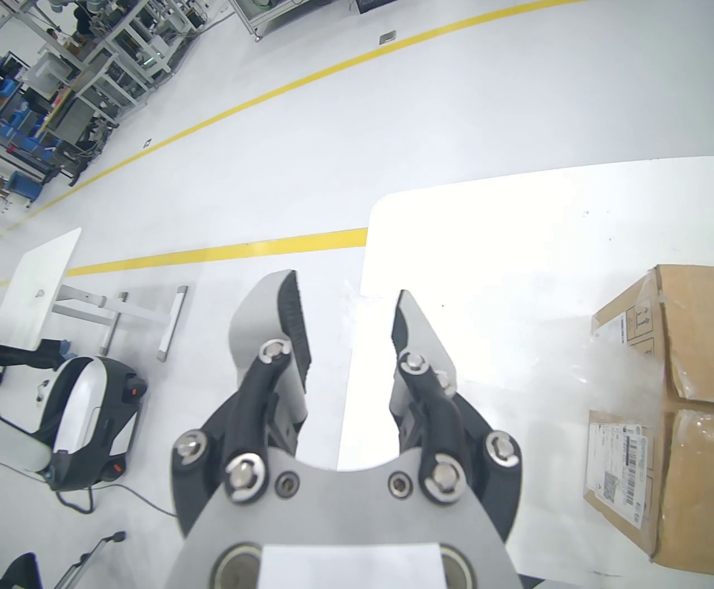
- Estimate the camera's range to pixel <217, 349>.
- I'd estimate 1.42 m.
- What's the camera's distance to pixel <452, 428>?
- Maybe 0.07 m.
- Find the depth of pixel <572, 39>.
- About 1.18 m from the camera.
- Is it more than 0.96 m from the camera to pixel <301, 162>? Return a boolean.
- True
- Between pixel <154, 316> and pixel <477, 77>, what's closest to the camera?
- pixel <477, 77>
- For the log: distance between pixel <452, 428> and pixel <301, 162>?
- It's about 1.84 m.
